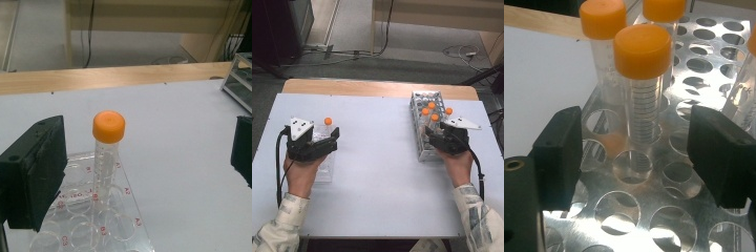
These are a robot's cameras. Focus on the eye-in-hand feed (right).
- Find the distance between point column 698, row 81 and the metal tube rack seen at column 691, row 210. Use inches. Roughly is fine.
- 3 inches
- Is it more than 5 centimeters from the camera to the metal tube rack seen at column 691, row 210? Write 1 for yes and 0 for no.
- 1
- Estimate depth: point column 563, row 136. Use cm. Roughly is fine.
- 8 centimeters
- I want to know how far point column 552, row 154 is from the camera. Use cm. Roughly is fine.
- 7 centimeters
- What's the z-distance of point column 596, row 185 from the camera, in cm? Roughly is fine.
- 10 centimeters
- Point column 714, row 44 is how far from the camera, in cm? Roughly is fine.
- 19 centimeters
